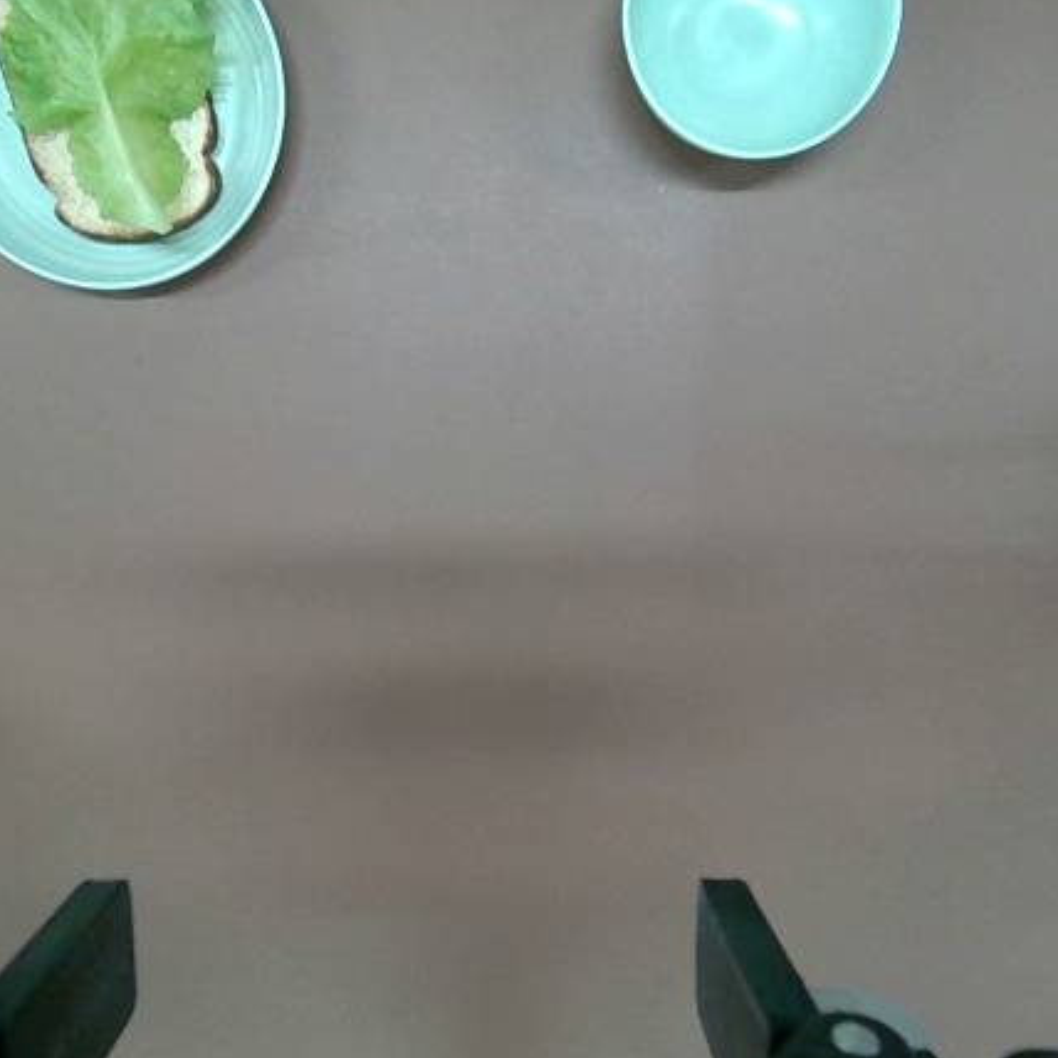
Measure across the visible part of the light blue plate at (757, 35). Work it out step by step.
Real size ~ 13.5 cm
Opposite edges: (626, 46), (896, 46)
Apparent size = 896 - 626 = 270 px
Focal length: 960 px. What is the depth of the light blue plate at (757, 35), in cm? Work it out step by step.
Distance = focal length * real size / apparent size = 960 * 13.5 / 270 = 48.0 cm
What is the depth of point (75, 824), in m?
0.610
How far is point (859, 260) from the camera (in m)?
0.534
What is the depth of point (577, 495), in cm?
56.2
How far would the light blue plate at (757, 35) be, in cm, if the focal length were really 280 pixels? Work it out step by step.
Distance = focal length * real size / apparent size = 280 * 13.5 / 270 = 14.0 cm
